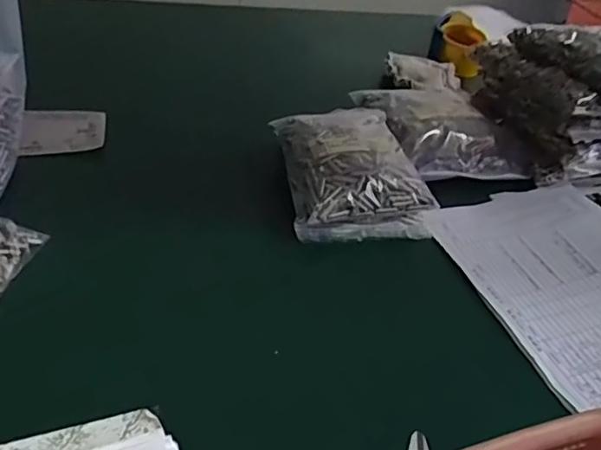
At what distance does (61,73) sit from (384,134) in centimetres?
40.7

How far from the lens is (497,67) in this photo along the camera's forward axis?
775mm

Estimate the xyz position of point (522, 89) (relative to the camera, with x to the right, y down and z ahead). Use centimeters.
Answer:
(28.6, -17.5, 73.1)

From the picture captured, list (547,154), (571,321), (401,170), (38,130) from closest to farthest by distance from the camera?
(571,321)
(401,170)
(38,130)
(547,154)

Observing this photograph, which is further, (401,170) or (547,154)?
(547,154)

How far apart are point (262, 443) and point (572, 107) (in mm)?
527

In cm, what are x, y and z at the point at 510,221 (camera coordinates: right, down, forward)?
(23.1, -0.3, 62.2)

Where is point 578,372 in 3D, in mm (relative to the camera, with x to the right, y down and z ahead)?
(238, 126, 485)

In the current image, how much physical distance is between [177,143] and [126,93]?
0.293 feet

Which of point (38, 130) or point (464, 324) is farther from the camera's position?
point (38, 130)

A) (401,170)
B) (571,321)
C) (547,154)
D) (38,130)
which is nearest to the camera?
(571,321)

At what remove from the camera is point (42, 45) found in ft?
2.301

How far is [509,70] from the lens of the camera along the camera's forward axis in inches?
29.41

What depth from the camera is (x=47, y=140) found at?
65.8cm

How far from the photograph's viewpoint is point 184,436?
0.692 metres

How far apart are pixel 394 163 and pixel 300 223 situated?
0.395 ft

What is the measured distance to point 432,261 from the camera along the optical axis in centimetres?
58.6

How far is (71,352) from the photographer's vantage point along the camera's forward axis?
27.97 inches

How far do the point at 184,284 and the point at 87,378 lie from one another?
17.1 cm

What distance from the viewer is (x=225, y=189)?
0.677m

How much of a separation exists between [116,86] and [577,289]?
0.574 meters

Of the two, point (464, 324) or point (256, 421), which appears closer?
point (464, 324)

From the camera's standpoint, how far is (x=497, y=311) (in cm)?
53.2
